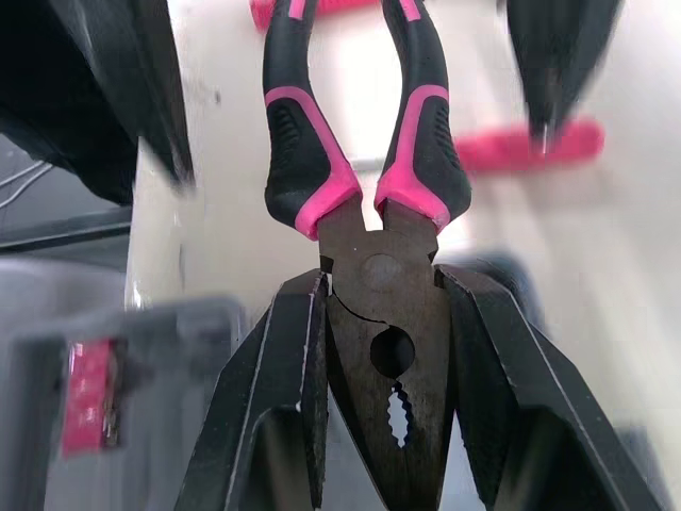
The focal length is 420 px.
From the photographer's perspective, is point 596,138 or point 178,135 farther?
point 596,138

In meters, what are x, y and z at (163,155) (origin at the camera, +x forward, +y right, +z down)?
(0.078, -0.034, -0.019)

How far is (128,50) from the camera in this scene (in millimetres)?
68

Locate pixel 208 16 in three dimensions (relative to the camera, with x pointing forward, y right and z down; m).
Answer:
(0.284, -0.092, -0.165)

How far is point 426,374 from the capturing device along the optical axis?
81 mm

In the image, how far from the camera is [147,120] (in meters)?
0.075

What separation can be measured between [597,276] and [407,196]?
0.165 m

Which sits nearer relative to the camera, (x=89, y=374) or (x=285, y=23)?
(x=285, y=23)

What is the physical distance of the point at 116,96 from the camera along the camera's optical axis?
0.072 m

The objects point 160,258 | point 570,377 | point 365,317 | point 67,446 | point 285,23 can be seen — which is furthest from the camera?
point 160,258

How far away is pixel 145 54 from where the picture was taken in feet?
0.226

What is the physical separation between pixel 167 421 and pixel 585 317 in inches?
7.96

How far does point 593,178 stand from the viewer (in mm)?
226

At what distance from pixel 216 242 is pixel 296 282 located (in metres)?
0.151

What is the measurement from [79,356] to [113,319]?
0.021 m

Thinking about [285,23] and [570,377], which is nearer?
[570,377]

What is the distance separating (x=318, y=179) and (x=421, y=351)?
0.044 m

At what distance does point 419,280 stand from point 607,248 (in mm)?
173

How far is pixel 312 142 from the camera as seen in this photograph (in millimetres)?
99

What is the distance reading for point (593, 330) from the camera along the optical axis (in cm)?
19.8

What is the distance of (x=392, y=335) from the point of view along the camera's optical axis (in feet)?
0.284

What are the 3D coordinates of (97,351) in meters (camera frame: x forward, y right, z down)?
(0.186, -0.110, 0.043)

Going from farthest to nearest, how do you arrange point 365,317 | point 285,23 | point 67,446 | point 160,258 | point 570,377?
point 160,258
point 67,446
point 285,23
point 365,317
point 570,377
